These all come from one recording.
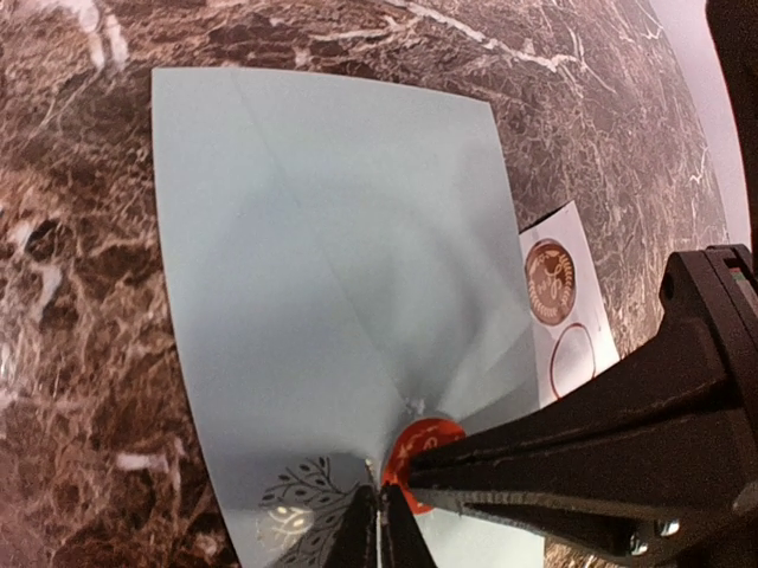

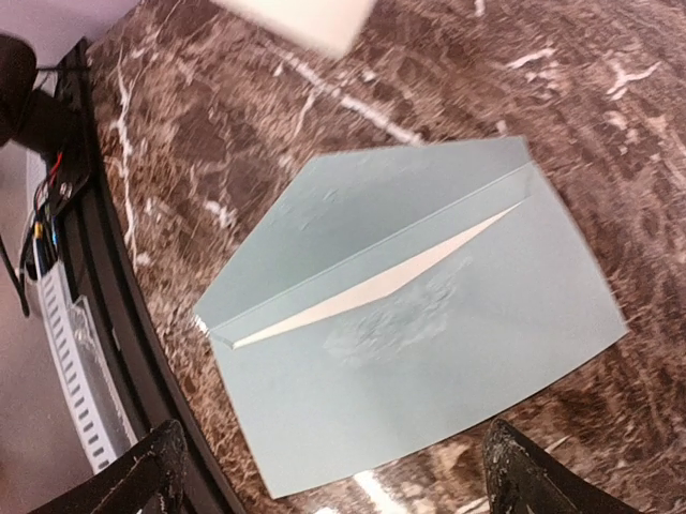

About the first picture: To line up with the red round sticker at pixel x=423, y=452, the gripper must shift right.
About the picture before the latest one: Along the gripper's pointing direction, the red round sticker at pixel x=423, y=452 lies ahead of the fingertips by 8 mm.
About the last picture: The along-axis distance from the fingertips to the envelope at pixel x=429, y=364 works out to 74 mm.
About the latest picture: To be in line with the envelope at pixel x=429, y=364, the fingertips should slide 48 mm right.
